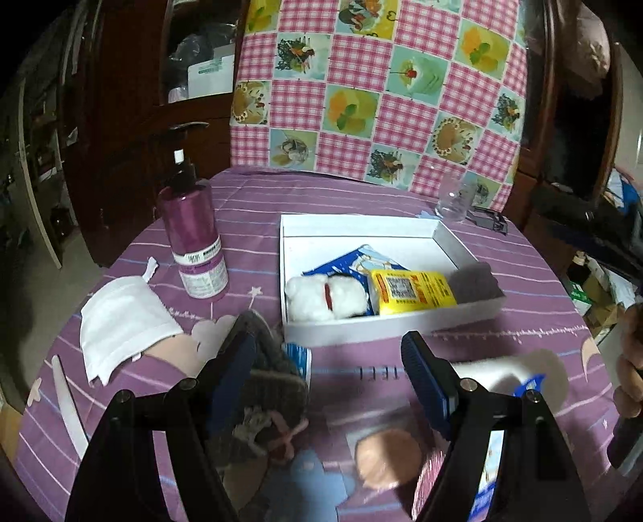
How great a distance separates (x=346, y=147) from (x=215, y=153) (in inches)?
14.36

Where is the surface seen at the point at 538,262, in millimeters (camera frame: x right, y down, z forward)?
(477, -16, 404)

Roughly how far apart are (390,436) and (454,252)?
0.30 metres

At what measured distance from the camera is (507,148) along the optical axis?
434 mm

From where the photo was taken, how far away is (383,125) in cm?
47.5

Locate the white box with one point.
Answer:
(386, 325)

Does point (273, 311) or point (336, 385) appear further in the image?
point (273, 311)

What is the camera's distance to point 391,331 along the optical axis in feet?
0.77

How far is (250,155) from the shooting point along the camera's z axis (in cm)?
57.4

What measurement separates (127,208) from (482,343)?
115.0 cm

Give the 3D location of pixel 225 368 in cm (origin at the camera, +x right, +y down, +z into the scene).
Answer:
(-3.7, 3.6, 8.0)

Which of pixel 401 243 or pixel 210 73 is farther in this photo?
pixel 210 73

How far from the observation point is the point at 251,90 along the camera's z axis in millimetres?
450

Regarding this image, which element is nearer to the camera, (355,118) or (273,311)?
(273,311)

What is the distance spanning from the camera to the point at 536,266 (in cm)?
38.9

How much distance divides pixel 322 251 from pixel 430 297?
0.16 meters

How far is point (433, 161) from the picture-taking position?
52.1 centimetres

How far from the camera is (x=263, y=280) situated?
30.0cm
